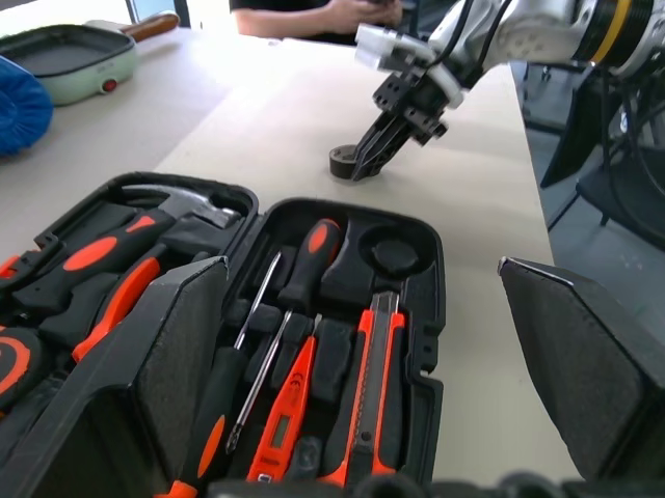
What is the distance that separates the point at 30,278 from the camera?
0.887 feet

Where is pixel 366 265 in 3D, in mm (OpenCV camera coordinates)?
(25, 9, 295)

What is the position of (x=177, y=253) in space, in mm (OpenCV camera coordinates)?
(-112, 1, 298)

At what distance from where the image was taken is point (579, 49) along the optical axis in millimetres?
324

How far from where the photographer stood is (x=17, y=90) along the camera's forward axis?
0.40 meters

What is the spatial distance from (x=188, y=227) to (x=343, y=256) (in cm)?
12.1

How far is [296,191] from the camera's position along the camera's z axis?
0.39 metres

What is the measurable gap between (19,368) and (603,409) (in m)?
0.27

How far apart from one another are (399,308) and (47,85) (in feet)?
1.64

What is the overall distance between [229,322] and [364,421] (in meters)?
0.10

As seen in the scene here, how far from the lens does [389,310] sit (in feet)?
0.88

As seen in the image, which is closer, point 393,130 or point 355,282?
point 355,282

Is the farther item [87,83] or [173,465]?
[87,83]

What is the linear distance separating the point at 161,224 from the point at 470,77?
0.28m

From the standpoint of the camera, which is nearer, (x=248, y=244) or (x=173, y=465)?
(x=173, y=465)

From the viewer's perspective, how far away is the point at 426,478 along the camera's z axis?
19.0 cm

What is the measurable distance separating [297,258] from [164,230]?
0.10 meters

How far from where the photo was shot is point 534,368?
86 millimetres

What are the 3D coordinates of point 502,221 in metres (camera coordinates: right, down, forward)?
(0.155, -0.028, 0.373)

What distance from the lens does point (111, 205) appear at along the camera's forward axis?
13.08 inches

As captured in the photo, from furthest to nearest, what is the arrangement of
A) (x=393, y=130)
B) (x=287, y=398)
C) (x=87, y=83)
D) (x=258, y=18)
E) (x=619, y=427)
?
(x=258, y=18) > (x=87, y=83) > (x=393, y=130) > (x=287, y=398) > (x=619, y=427)

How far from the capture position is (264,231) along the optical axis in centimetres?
31.2

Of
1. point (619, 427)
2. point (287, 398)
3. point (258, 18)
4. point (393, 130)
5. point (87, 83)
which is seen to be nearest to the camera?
point (619, 427)
